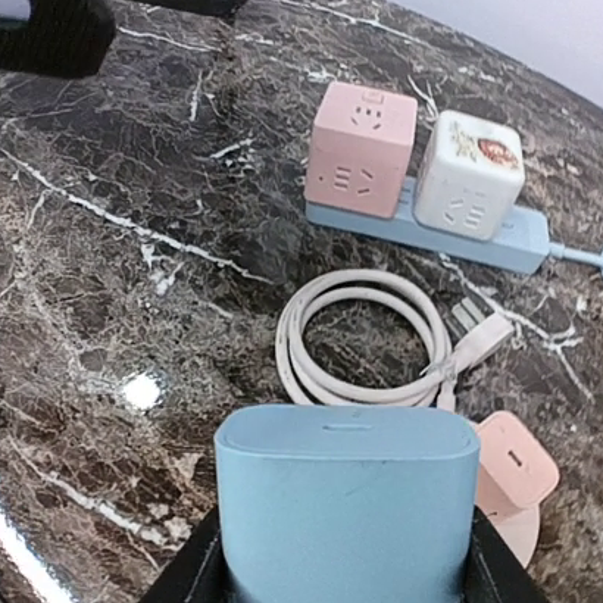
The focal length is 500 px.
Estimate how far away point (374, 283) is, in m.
0.325
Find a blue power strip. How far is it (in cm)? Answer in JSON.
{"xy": [519, 250], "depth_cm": 33.0}
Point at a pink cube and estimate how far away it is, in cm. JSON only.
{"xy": [365, 125], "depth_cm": 28.5}
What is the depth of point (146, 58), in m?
0.466
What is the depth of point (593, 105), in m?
0.538
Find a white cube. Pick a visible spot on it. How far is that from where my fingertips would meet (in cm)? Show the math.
Where the fingertips would meet: pixel (345, 530), depth ≈ 9.4 cm
White cube: pixel (469, 184), depth ≈ 28.5 cm
Forward = object depth - fingertip depth = 28.5 - 9.4 = 19.1 cm
Right of the fingertips ≈ 7.3 cm
Down from the fingertips ≈ -10.5 cm
Total distance = √(forward² + right² + down²) = √(19.1² + 7.3² + (-10.5)²) = 23.0 cm
